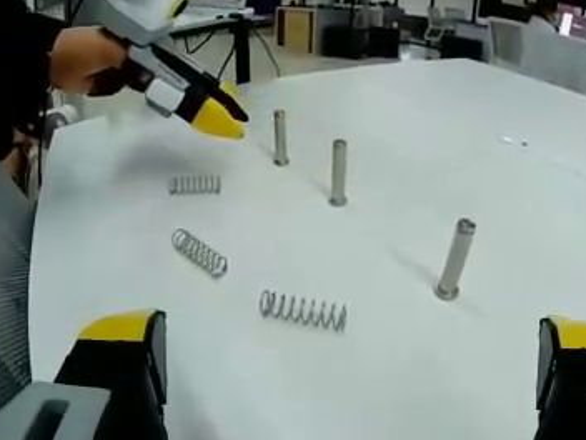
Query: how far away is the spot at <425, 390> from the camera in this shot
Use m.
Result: 0.162
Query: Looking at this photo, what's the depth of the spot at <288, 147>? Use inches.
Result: 16.1
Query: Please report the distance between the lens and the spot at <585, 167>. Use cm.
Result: 34.9
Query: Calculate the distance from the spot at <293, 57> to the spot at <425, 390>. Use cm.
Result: 483.8
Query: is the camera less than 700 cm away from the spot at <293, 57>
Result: Yes.
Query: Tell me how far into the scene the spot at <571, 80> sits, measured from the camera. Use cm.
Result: 89.2
